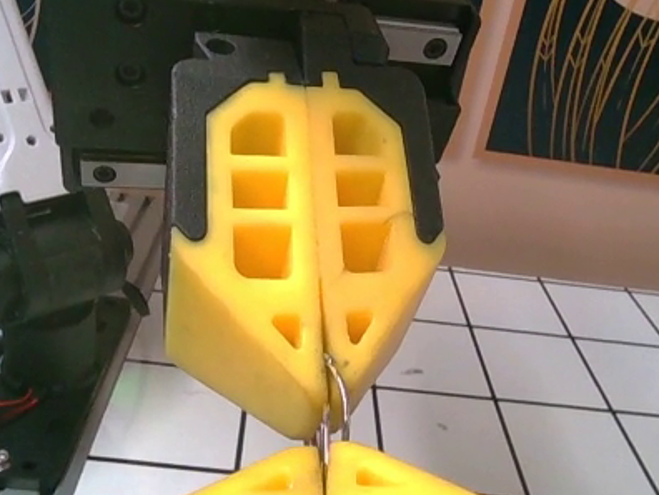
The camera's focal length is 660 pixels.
(1) Pixel column 584, row 460: how much farther than pixel column 102, row 219? Roughly is fine. Answer in a sentence.
Solution: Pixel column 584, row 460 is farther from the camera than pixel column 102, row 219 by 8 centimetres.
(2) 18 centimetres — is pixel column 163, row 440 closer than that to the camera? Write 1 for yes and 0 for no.
Solution: 0
(3) Can you tell how far pixel column 188, row 300 is from the camera? Roughly is fine. Answer in a sentence.
Solution: The estimated depth of pixel column 188, row 300 from the camera is 11 centimetres.
(4) For this image, determine the depth of pixel column 293, row 329. Roughly is fine. Answer in a sentence.
Solution: The picture puts pixel column 293, row 329 at a depth of 11 centimetres.
(5) checking depth order, pixel column 320, row 389 or pixel column 328, row 97 nearer the camera? Answer in a sentence.
Solution: Of pixel column 320, row 389 and pixel column 328, row 97, the camera is closer to pixel column 320, row 389.
(6) Compute the norm of the vector from pixel column 320, row 389 to pixel column 102, row 219. Roughly is fine. Answer in a sentence.
Solution: As the crow flies, pixel column 320, row 389 to pixel column 102, row 219 is 34 centimetres.
